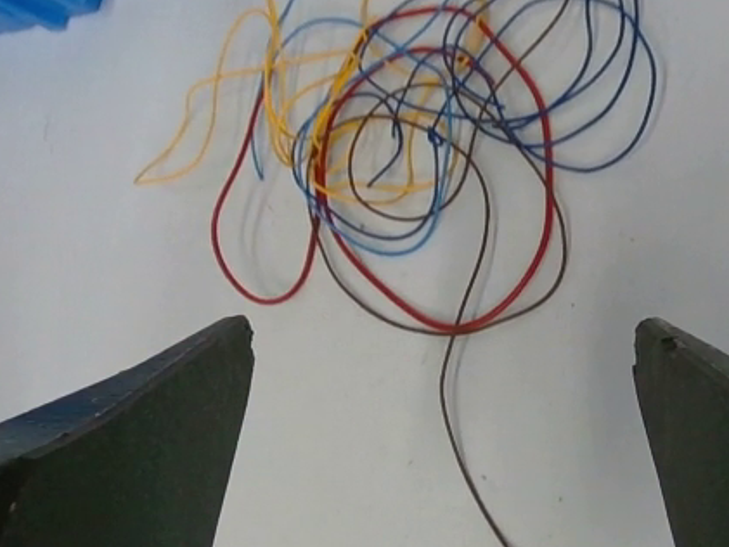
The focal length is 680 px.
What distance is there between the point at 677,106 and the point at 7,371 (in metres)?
0.500

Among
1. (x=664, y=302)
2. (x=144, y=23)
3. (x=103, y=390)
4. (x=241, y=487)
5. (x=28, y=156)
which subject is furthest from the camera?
(x=28, y=156)

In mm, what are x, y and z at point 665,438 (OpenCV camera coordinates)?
(57, 32, 124)

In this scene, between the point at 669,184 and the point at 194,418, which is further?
the point at 669,184

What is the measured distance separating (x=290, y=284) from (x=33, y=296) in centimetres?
25.3

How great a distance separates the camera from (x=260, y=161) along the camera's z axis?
1.375 feet

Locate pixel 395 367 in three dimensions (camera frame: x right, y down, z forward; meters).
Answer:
(0.016, 0.047, 0.338)

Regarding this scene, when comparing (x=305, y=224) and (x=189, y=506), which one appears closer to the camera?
(x=189, y=506)

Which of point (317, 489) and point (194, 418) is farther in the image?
point (317, 489)

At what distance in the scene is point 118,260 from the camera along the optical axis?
48.4 cm

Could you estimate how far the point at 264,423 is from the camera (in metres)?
0.382

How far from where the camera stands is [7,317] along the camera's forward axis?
21.74 inches

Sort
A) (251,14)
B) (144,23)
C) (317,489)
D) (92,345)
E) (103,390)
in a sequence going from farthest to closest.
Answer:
(144,23) → (92,345) → (251,14) → (317,489) → (103,390)

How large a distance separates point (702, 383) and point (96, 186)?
0.486 m

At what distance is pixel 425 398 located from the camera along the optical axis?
0.326 meters

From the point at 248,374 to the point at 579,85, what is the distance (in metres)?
0.225

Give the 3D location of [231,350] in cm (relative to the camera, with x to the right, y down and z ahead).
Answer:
(-2.6, 1.5, 14.0)

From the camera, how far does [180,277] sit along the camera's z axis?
443 mm

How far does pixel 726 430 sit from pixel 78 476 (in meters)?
0.088

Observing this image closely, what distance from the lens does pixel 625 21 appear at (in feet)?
0.968

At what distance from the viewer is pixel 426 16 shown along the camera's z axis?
36.3 centimetres

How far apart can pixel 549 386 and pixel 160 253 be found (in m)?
0.279

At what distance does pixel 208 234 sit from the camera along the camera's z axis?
435 millimetres
